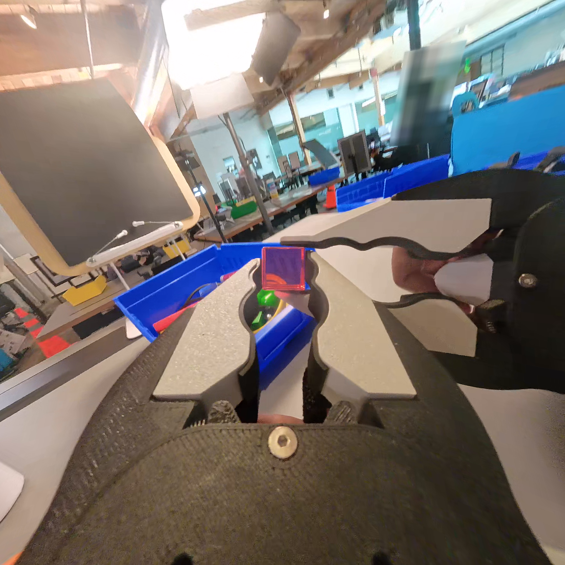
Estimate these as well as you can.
1. Tell me the distance from the camera to the point at [167, 87].
1. 828 centimetres
2. 403 centimetres
2
2. Tell me the distance from the camera to the point at [22, 209].
1. 47 centimetres
2. 22 centimetres
3. 32 centimetres
1
3. Tell me the distance from the camera to the point at [50, 21].
1. 167 centimetres
2. 283 centimetres
3. 58 centimetres
4. 98 centimetres
2
4. Tell me the distance from the camera to the point at [187, 174].
1. 306 centimetres
2. 162 centimetres
1
5. Tell me the distance from the camera to the point at [219, 241].
1. 51 centimetres
2. 123 centimetres
3. 79 centimetres
4. 191 centimetres
4
6. Tell me the distance from the camera to the point at [21, 315].
1. 139 centimetres
2. 261 centimetres
3. 74 centimetres
4. 489 centimetres
2
7. The point at [50, 21] is how far from the point at [174, 333]?
1. 498 centimetres
2. 284 centimetres
3. 1532 centimetres
4. 874 centimetres
1
8. What distance separates the point at [174, 333] from the camera?
1. 8 centimetres
2. 17 centimetres
3. 37 centimetres
1
